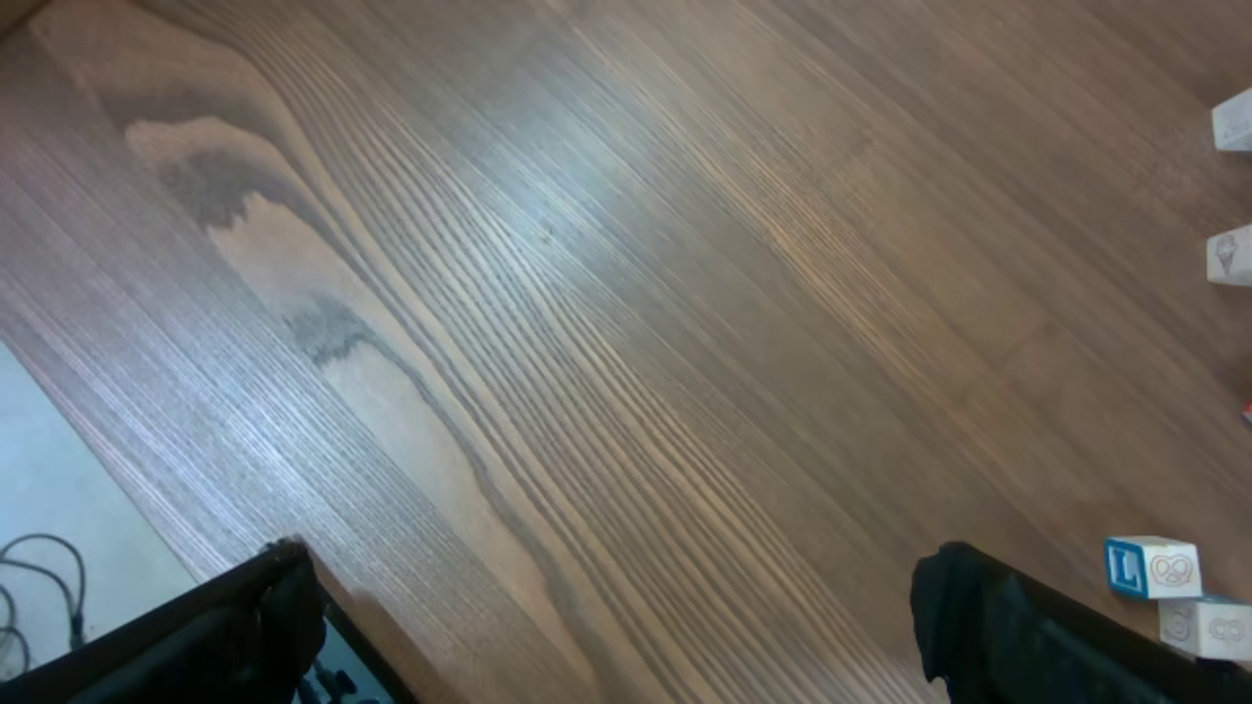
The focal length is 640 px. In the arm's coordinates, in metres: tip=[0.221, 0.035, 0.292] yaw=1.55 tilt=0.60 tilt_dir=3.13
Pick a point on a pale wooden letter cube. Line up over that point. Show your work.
Pale wooden letter cube: pixel (1149, 564)
Where the gripper would land: (627, 476)
Error right in the picture ≈ 0.299 m
Error up in the picture ≈ -0.047 m
Picture right, in the arm's axes = (cos(yaw), sin(yaw)) = (cos(1.55), sin(1.55)) = (0.021, 1.000)
Picture up, in the arm's axes = (-sin(yaw), cos(yaw)) = (-1.000, 0.021)
Move = error right × picture right + error up × picture up = 0.299 × (0.021, 1.000) + (-0.047) × (-1.000, 0.021) = (0.053, 0.298) m
New position = tip + move = (0.221, 0.035) + (0.053, 0.298) = (0.274, 0.333) m
Length of the move = √(0.053² + 0.298²) = 0.303 m
Lined up before the move (within 0.02 m)? 0.303 ≥ 0.02, so no
